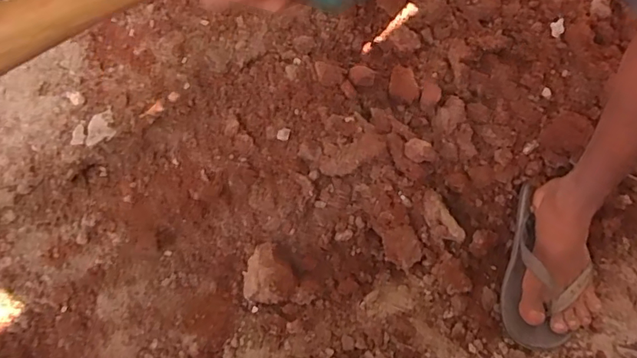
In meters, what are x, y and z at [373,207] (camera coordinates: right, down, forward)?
(0.080, 0.042, 0.723)

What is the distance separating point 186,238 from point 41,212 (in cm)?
20.8

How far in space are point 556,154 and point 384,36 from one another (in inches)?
12.38

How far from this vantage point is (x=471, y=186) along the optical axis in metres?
0.725

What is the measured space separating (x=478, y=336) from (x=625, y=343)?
0.592ft

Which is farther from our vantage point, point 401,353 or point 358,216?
point 358,216

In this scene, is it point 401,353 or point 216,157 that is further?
point 216,157

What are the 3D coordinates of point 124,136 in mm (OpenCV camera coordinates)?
(-289, -64, 736)

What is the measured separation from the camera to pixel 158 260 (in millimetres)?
724

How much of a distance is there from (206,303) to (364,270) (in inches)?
9.23

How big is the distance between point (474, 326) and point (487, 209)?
0.169 m

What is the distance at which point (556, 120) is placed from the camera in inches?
27.98

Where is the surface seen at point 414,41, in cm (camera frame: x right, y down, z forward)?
(15.1, -21.7, 77.9)

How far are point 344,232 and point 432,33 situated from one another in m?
0.350

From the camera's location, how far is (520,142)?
723 mm

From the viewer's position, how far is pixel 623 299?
26.68 inches

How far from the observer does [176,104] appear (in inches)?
29.59

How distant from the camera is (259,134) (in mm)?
750

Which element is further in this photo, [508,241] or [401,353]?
[508,241]

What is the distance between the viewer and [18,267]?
680mm

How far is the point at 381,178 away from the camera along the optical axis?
720mm
